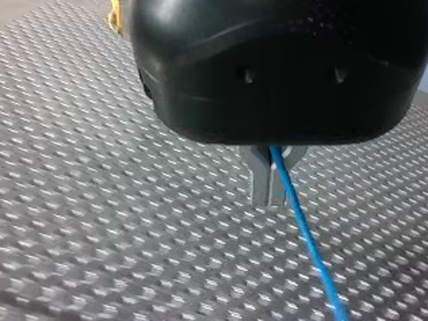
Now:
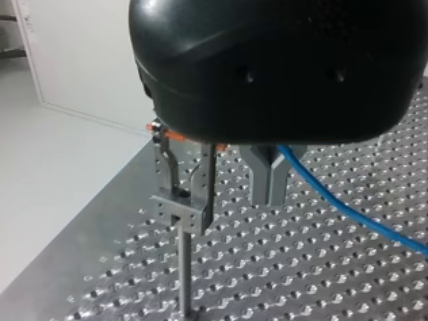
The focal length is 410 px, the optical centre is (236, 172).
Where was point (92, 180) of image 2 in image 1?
out of view
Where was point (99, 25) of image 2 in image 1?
out of view
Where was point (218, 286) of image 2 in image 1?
out of view
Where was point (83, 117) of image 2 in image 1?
out of view
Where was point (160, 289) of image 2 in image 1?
out of view
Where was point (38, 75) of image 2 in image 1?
out of view
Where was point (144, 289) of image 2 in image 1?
out of view
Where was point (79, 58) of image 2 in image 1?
out of view
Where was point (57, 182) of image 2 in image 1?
out of view
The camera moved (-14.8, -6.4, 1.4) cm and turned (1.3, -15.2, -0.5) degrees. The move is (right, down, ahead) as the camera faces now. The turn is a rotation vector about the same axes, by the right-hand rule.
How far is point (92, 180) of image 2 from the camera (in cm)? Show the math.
Match in image 1: out of view, so can't triangulate
Depth ≈ 142.0 cm
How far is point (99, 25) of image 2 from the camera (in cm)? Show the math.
Match in image 1: out of view, so can't triangulate
Depth ≈ 137.1 cm
